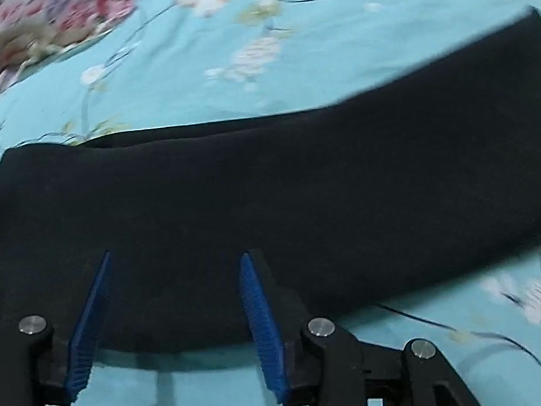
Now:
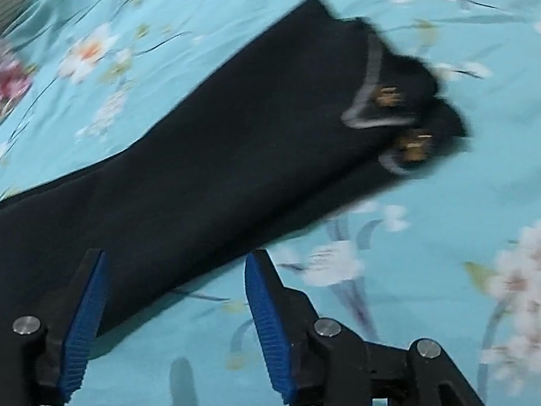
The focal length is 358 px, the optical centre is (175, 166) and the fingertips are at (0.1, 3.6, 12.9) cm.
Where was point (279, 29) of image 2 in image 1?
[509, 32]
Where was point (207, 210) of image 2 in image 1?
[445, 215]
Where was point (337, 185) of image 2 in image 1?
out of view
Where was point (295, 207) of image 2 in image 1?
[531, 235]
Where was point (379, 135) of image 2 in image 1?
out of view
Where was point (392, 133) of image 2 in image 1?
out of view
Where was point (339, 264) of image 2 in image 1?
out of view
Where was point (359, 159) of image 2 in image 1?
out of view
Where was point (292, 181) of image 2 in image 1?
[531, 206]
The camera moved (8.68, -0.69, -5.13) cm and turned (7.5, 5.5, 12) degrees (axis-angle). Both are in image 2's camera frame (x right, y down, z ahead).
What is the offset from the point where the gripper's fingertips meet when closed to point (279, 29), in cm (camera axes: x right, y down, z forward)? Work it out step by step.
Match in image 1: (509, 32)
Lens distortion: too large to triangulate
Depth by eye: about 19.1 cm
Right of the camera: about 6.0 cm
Down from the camera: about -8.0 cm
From the fingertips = (right, down, depth) - fingertips = (6.0, -8.0, 19.1) - (0.1, 3.6, 12.9) = (5.9, -11.6, 6.2) cm
Between the fingers? no
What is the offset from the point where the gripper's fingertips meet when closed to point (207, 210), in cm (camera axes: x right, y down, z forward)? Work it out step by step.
Match in image 1: (445, 215)
Lens distortion: too large to triangulate
Depth by eye: about 17.1 cm
Right of the camera = (x - centre x) * depth / focal length = (207 - 175) * 17.1 / 358 = 1.5 cm
Down from the camera = (y - centre y) * depth / focal length = (210 - 166) * 17.1 / 358 = 2.1 cm
From the fingertips = (right, down, depth) - fingertips = (1.5, 2.1, 17.1) - (0.1, 3.6, 12.9) = (1.4, -1.5, 4.2) cm
Between the fingers? no
